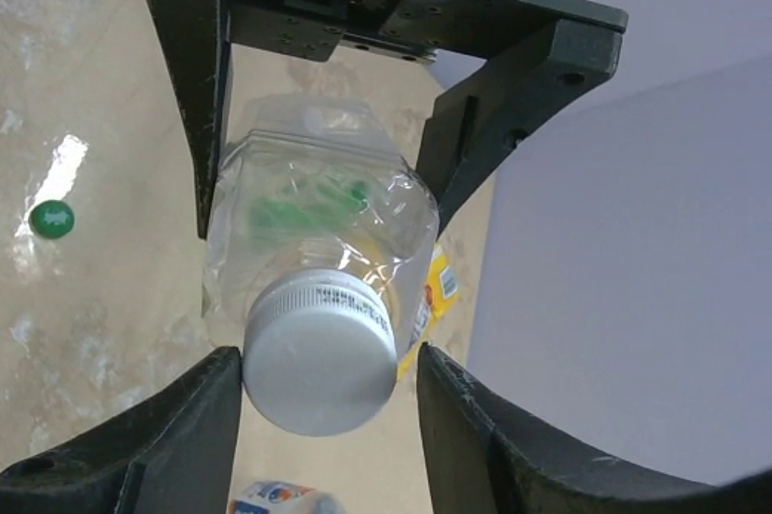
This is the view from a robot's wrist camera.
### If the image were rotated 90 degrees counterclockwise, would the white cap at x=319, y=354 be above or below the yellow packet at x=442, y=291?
below

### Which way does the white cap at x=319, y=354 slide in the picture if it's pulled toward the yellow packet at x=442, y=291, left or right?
right

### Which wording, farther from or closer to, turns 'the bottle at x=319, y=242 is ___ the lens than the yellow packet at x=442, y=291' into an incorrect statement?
farther from

